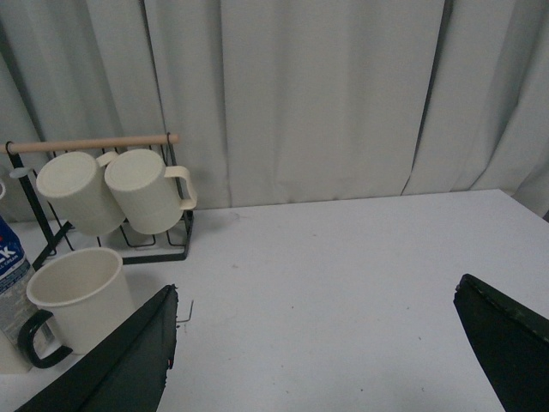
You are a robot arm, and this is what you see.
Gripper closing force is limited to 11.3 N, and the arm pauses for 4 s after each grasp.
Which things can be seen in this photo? Mugs, a rack, a bottle, a table, curtains and gripper fingers
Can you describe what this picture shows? A white tabletop in front of pale curtains, with cream mugs on and beside a dark wire rack, a partly visible bottle with a blue label at the left, and dark gripper fingers at the lower edge.
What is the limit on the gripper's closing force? 11.3 N
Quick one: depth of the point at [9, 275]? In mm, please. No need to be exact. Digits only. 319
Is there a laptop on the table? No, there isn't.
